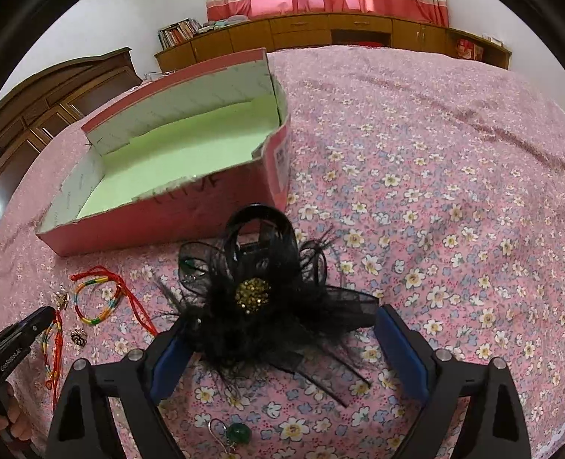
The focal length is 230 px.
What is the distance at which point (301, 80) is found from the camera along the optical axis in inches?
11.60

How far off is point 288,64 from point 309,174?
352mm

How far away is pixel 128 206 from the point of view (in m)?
0.110

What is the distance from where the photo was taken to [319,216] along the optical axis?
0.133 m

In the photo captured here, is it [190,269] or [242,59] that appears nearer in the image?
[190,269]

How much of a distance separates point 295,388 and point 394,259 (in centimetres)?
7.6

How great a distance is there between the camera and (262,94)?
207mm

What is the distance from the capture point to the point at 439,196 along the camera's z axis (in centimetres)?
11.7

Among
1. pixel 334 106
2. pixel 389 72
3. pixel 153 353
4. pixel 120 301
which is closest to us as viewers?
pixel 153 353

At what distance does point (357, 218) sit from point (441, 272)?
0.182ft

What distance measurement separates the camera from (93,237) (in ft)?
0.437

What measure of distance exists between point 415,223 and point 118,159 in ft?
1.125

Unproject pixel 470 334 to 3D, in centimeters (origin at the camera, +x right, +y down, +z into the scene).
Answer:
(8.5, 4.6, 6.9)

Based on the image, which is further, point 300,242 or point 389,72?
point 389,72

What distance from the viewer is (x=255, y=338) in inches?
3.25

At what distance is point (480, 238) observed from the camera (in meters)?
0.095

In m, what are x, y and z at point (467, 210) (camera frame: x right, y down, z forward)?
(0.113, -0.014, 0.107)

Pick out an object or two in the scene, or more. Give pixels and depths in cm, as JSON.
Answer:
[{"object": "pink box", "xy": [168, 218], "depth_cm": 12.3}, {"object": "bedspread", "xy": [435, 211], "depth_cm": 11.2}, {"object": "black feather hair clip", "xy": [257, 292], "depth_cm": 8.7}, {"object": "green bead earring", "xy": [235, 433], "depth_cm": 6.1}]
